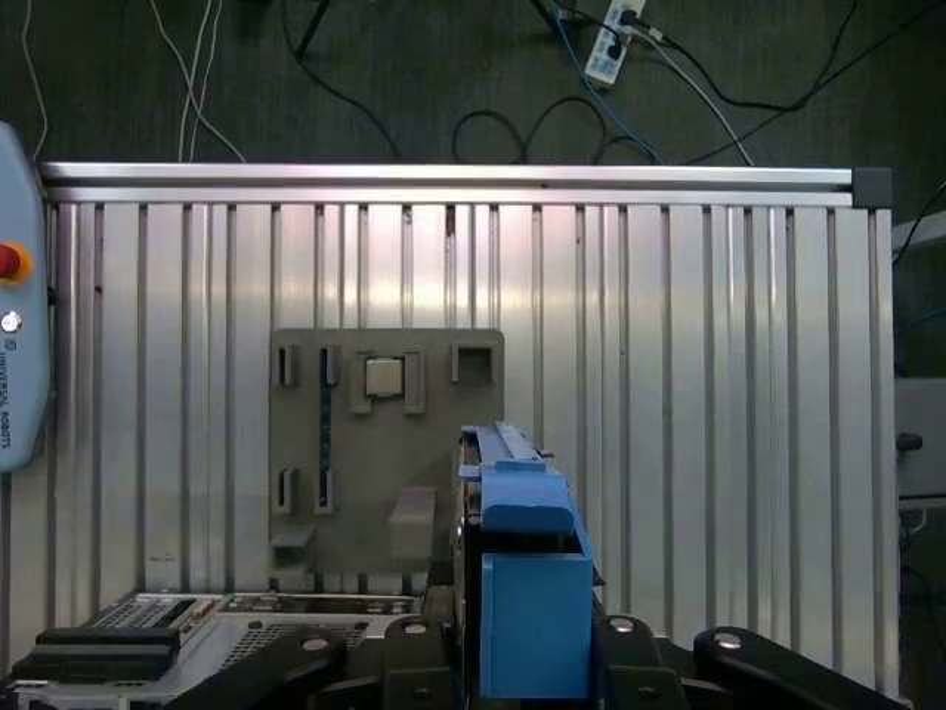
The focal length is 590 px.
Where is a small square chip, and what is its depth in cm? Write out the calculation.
Position in the image: (385, 376)
Endpoints: (384, 358), (384, 397)
Span in the image = 397 - 358 = 39 px
True span: about 3.4 cm
Depth = focal length * true span / span in the image = 590 * 3.4 / 39 = 51.4 cm
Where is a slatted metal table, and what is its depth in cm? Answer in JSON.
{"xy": [711, 370], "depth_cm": 54.4}
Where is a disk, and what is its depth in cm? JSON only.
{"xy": [526, 590], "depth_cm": 11.0}
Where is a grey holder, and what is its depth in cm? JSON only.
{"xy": [339, 490], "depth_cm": 52.2}
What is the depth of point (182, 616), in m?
0.462
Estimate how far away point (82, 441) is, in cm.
52.4
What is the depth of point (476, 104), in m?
1.386
